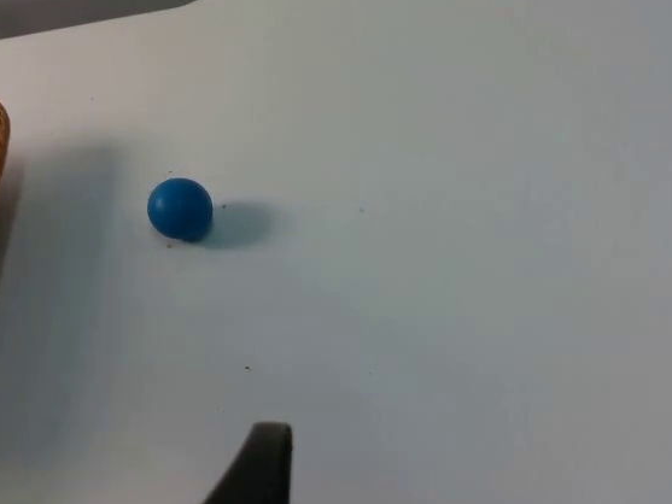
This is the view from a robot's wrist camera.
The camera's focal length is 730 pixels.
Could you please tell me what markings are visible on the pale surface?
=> There are a few tiny dark specks scattered across it.
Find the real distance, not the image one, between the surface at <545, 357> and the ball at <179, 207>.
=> About 9.7 inches.
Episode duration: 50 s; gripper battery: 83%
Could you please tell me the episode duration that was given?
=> 50 seconds
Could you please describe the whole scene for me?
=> The view looks down on a pale, mostly empty surface with a small round object resting on it and casting a soft shadow. A brown, curved object is just visible at the left edge, and a blurry dark shape pokes in from the bottom. A grey strip can be seen at the top left.
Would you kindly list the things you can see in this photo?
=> A ball, a pale tabletop, part of a brown object, and a dark gripper tip
